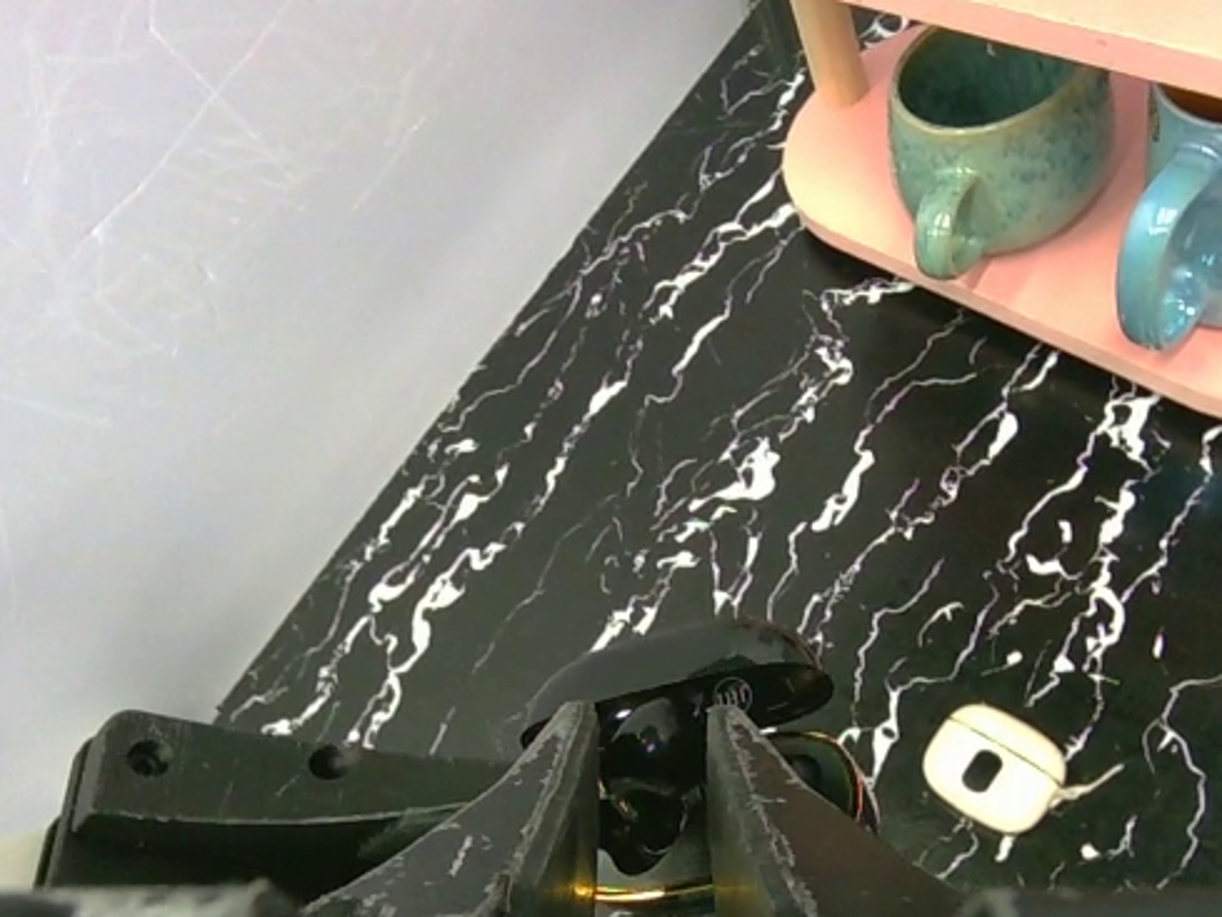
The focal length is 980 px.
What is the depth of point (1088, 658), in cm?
42.9
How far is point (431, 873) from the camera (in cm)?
8.5
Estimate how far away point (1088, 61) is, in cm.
33.8
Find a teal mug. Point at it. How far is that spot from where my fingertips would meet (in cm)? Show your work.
Where the fingertips would meet: pixel (645, 730), depth ≈ 14.9 cm
Teal mug: pixel (1000, 128), depth ≈ 42.8 cm
Forward = object depth - fingertip depth = 42.8 - 14.9 = 27.9 cm
Right of the fingertips ≈ 15.4 cm
Down from the fingertips ≈ -22.9 cm
Total distance = √(forward² + right² + down²) = √(27.9² + 15.4² + (-22.9)²) = 39.2 cm
